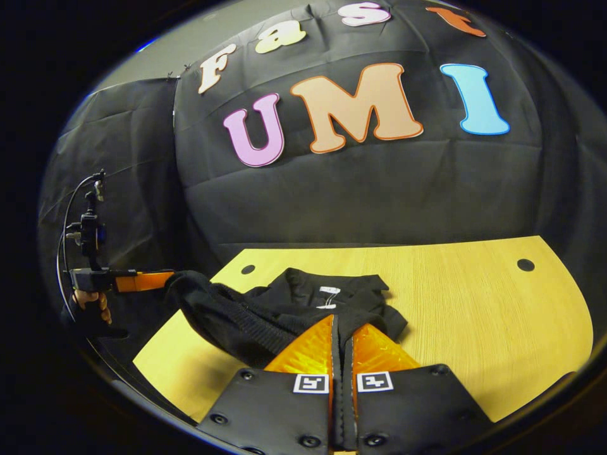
**Question:** The table located at <491, 315> is how far from the garment located at <320, 303>?
**Answer:** 37 centimetres

**Question:** i need the depth for the wrinkled black cloth wall located at <377, 189>
**Answer:** 60 centimetres

**Question:** Check whether the distance from the camera to the garment located at <320, 303> is below 62 centimetres.
**Answer:** Yes

**Question:** For this image, determine the depth of pixel <372, 174>.
**Answer:** 59 centimetres

**Question:** Is the table located at <491, 315> nearer the camera than pixel <289, 122> is?
**Answer:** Yes

**Question:** Which of the two, pixel <459, 248> or pixel <316, 217>, is further from the camera?
**Answer:** Pixel <316, 217>

